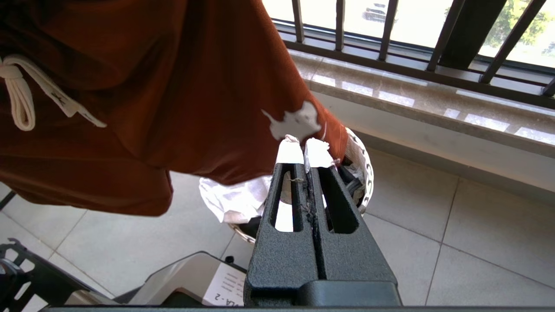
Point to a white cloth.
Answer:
(236, 196)

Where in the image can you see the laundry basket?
(364, 169)

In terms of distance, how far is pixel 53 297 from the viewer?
20.01 inches
